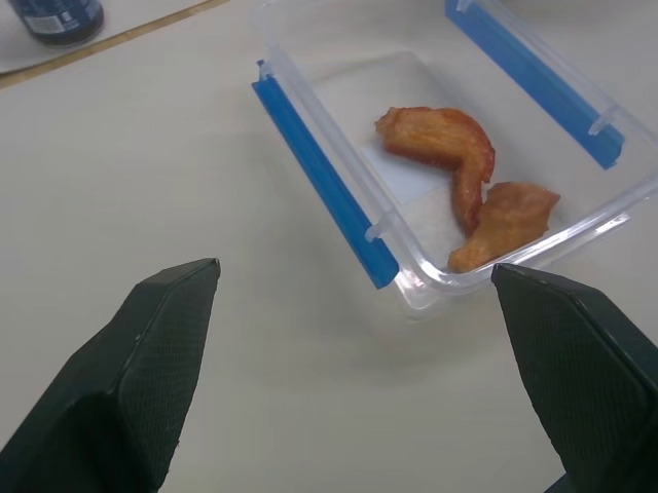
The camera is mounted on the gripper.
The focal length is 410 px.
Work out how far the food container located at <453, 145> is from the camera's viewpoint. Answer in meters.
Approximately 0.233 meters
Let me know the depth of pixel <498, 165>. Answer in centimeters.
Approximately 24.0 centimeters
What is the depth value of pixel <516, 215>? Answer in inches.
Approximately 8.2 inches
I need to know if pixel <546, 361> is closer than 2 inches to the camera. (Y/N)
N
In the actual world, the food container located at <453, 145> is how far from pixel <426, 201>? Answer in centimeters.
Approximately 3.7 centimeters
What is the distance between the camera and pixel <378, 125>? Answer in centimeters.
Approximately 24.9 centimeters
